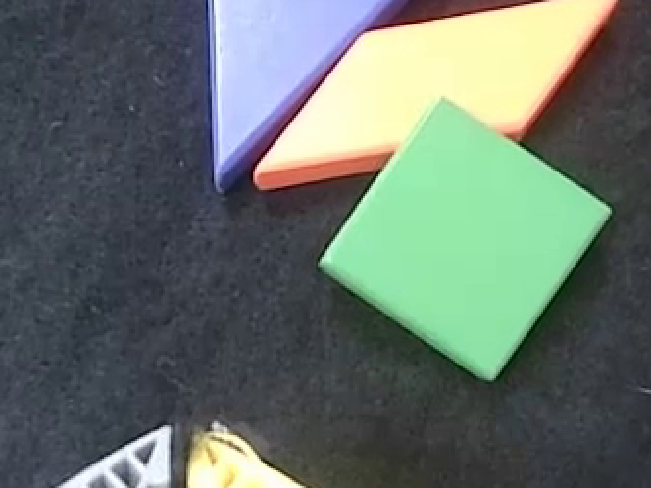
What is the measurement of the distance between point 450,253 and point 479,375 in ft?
0.068

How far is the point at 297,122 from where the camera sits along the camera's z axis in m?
0.161

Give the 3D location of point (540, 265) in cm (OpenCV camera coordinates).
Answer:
(3.5, 0.4, 15.2)

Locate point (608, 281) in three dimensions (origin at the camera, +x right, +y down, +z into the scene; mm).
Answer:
(49, 7, 163)

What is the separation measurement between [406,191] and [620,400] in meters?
0.051

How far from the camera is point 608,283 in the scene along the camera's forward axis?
16.3 cm

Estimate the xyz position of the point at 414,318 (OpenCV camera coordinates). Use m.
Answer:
(0.015, 0.012, 0.150)

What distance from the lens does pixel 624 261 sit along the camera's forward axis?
16.4 cm

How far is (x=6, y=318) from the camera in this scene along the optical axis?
158 mm

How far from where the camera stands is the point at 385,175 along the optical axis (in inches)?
5.95

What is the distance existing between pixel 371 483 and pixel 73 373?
0.056 meters

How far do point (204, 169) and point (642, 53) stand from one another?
0.083 metres

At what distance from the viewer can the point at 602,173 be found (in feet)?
0.554

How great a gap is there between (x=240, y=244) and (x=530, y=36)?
0.063m

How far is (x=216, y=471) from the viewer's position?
123 mm

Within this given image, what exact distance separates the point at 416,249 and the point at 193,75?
0.187 feet

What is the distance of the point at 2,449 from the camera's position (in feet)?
0.496

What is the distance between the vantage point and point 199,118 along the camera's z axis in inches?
6.69
